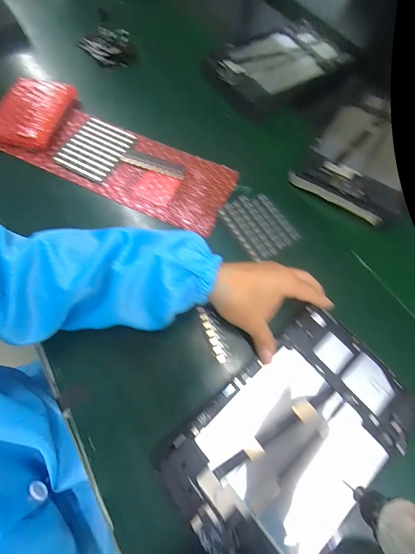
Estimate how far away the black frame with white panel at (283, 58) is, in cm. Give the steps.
Endpoints: (225, 83), (333, 43)
True span ≈ 21.4 cm
Span in pixels = √((333 − 225)² + (83 − 43)²) = 115 px
Focal length ≈ 240 px
Depth = focal length × true span / span in pixels = 240 × 21.4 / 115 = 44.7 cm
